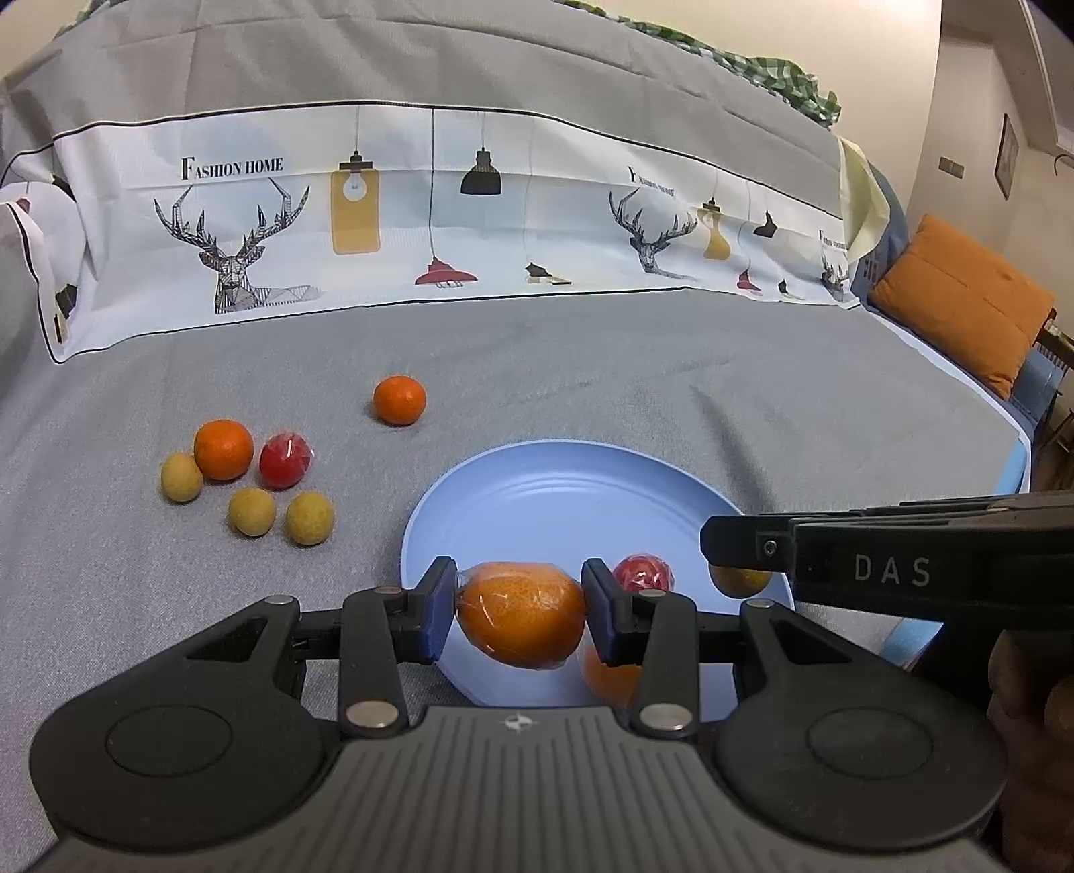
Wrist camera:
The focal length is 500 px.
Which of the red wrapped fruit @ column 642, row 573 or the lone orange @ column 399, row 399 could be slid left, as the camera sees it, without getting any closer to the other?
the lone orange
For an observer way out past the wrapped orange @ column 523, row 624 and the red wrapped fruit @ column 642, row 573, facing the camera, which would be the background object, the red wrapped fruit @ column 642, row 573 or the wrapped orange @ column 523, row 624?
the wrapped orange
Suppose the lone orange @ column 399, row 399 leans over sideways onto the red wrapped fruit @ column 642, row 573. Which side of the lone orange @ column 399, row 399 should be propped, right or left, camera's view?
right
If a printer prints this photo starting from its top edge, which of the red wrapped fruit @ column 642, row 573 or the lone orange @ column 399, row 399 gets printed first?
the lone orange
